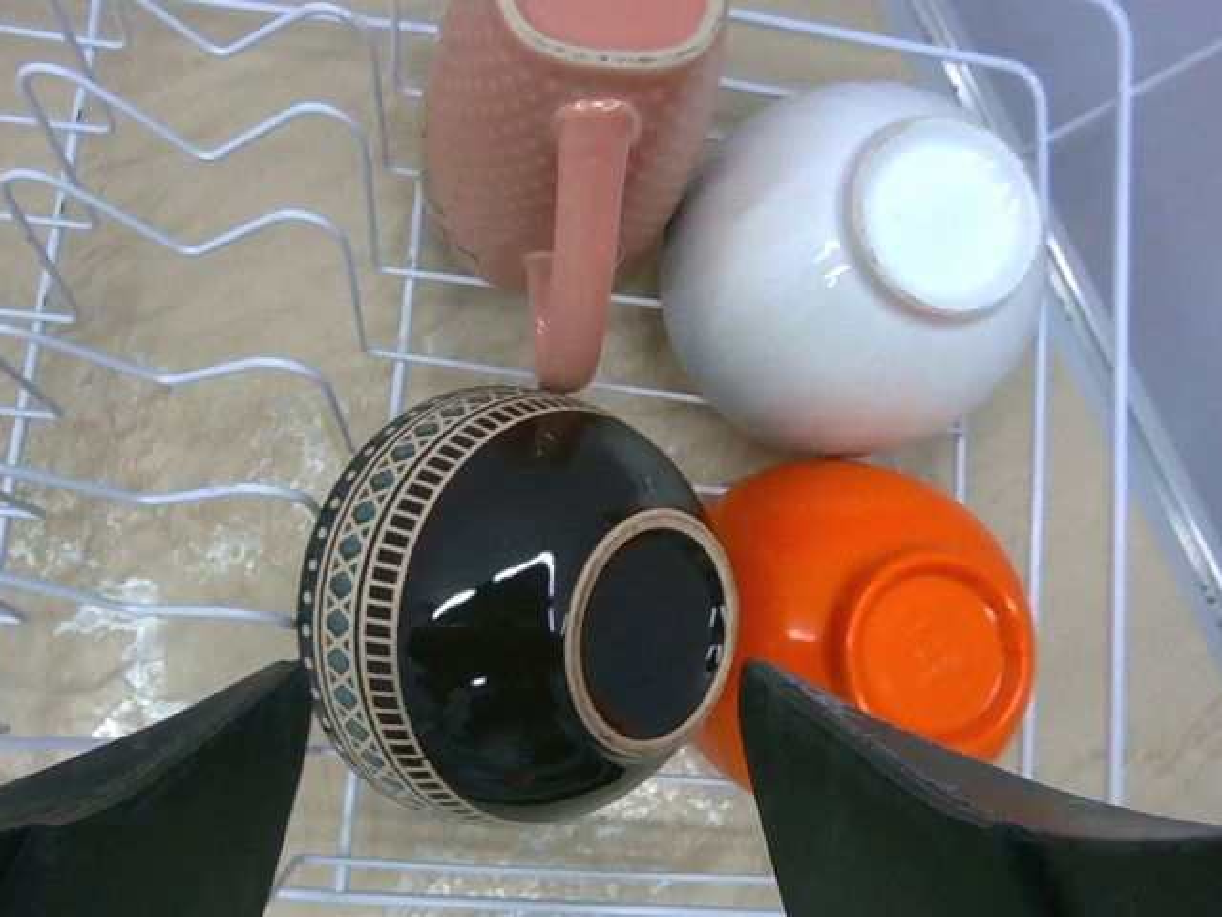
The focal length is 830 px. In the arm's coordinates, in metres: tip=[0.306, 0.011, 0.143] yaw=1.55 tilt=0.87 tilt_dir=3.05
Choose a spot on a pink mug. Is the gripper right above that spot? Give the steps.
Pink mug: pixel (571, 81)
Where the gripper would land: (514, 663)
Gap right in the image ≈ 0.013 m
Gap up in the image ≈ 0.118 m
Image right, in the arm's axes = (cos(yaw), sin(yaw)) = (cos(1.55), sin(1.55)) = (0.021, 1.000)
Image up, in the arm's axes = (-sin(yaw), cos(yaw)) = (-1.000, 0.021)
Move = gap right * image right + gap up * image up = 0.013 * (0.021, 1.000) + 0.118 * (-1.000, 0.021) = (-0.118, 0.015) m
Target = tip + move = (0.306, 0.011) + (-0.118, 0.015) = (0.188, 0.026) m
Length of the move = sqrt((-0.118)^2 + 0.015^2) = 0.119 m
Lined up (within 0.02 m)? 0.119 >= 0.02, so no
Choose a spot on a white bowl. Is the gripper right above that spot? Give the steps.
White bowl: pixel (854, 258)
Where the gripper would land: (514, 663)
Gap right in the image ≈ 0.090 m
Gap up in the image ≈ 0.097 m
Image right, in the arm's axes = (cos(yaw), sin(yaw)) = (cos(1.55), sin(1.55)) = (0.021, 1.000)
Image up, in the arm's axes = (-sin(yaw), cos(yaw)) = (-1.000, 0.021)
Move = gap right * image right + gap up * image up = 0.090 * (0.021, 1.000) + 0.097 * (-1.000, 0.021) = (-0.095, 0.092) m
Target = tip + move = (0.306, 0.011) + (-0.095, 0.092) = (0.211, 0.103) m
Length of the move = sqrt((-0.095)^2 + 0.092^2) = 0.132 m
Lined up (within 0.02 m)? 0.132 >= 0.02, so no
